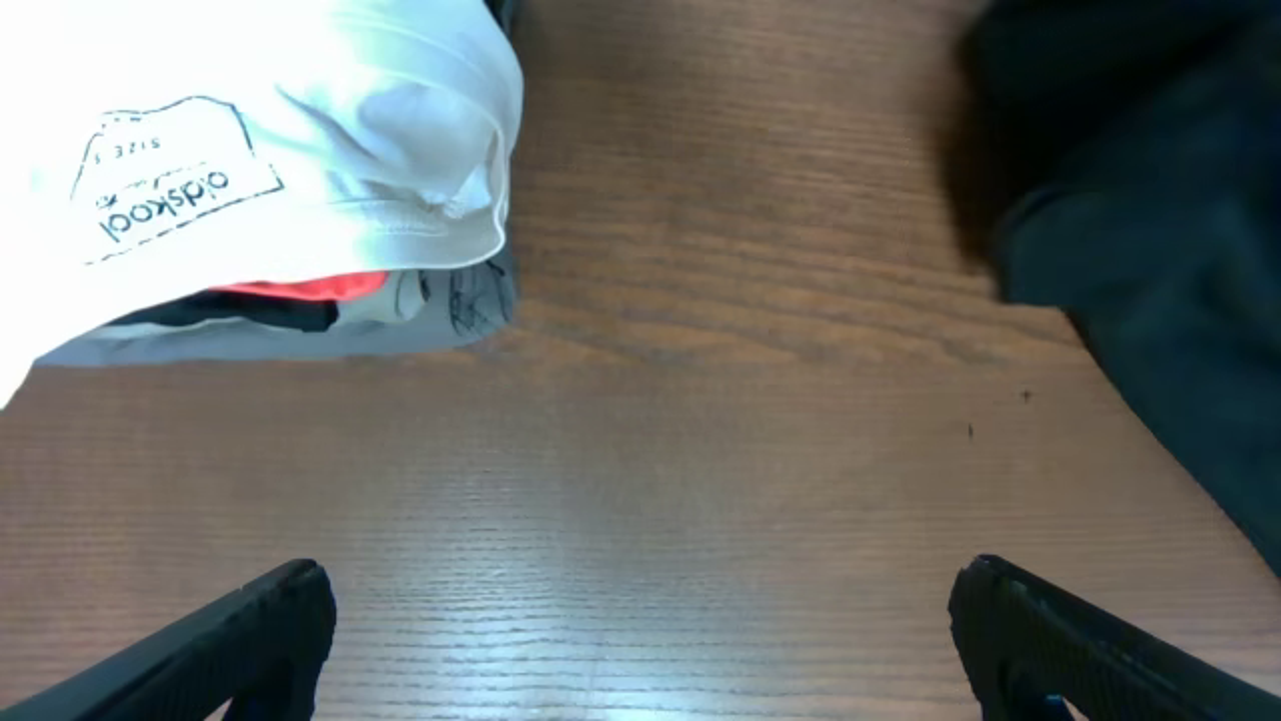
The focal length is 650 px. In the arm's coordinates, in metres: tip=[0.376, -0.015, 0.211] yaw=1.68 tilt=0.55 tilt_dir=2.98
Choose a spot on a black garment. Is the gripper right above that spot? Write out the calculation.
Black garment: at (1163, 117)
Spot straight below the gripper: (569, 463)
Error right in the image ≈ 0.240 m
Error up in the image ≈ 0.151 m
Image right, in the arm's axes = (cos(yaw), sin(yaw)) = (cos(1.68), sin(1.68)) = (-0.109, 0.994)
Image up, in the arm's axes = (-sin(yaw), cos(yaw)) = (-0.994, -0.109)
Move = error right * image right + error up * image up = 0.240 * (-0.109, 0.994) + 0.151 * (-0.994, -0.109) = (-0.176, 0.222) m
New position = tip + move = (0.376, -0.015) + (-0.176, 0.222) = (0.200, 0.207) m
Distance to move = sqrt((-0.176)^2 + 0.222^2) = 0.283 m
Lined up (within 0.02 m)? 0.283 >= 0.02, so no
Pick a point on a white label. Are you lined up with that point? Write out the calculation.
White label: at (171, 167)
Spot straight below the gripper: (569, 463)
Error right in the image ≈ -0.118 m
Error up in the image ≈ 0.092 m
Image right, in the arm's axes = (cos(yaw), sin(yaw)) = (cos(1.68), sin(1.68)) = (-0.109, 0.994)
Image up, in the arm's axes = (-sin(yaw), cos(yaw)) = (-0.994, -0.109)
Move = error right * image right + error up * image up = -0.118 * (-0.109, 0.994) + 0.092 * (-0.994, -0.109) = (-0.079, -0.127) m
New position = tip + move = (0.376, -0.015) + (-0.079, -0.127) = (0.297, -0.142) m
Distance to move = sqrt((-0.079)^2 + (-0.127)^2) = 0.150 m
Lined up (within 0.02 m)? 0.150 >= 0.02, so no
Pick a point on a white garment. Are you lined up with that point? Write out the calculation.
White garment: at (265, 139)
Spot straight below the gripper: (569, 463)
Error right in the image ≈ -0.093 m
Error up in the image ≈ 0.102 m
Image right, in the arm's axes = (cos(yaw), sin(yaw)) = (cos(1.68), sin(1.68)) = (-0.109, 0.994)
Image up, in the arm's axes = (-sin(yaw), cos(yaw)) = (-0.994, -0.109)
Move = error right * image right + error up * image up = -0.093 * (-0.109, 0.994) + 0.102 * (-0.994, -0.109) = (-0.091, -0.104) m
New position = tip + move = (0.376, -0.015) + (-0.091, -0.104) = (0.285, -0.119) m
Distance to move = sqrt((-0.091)^2 + (-0.104)^2) = 0.138 m
Lined up (within 0.02 m)? 0.138 >= 0.02, so no
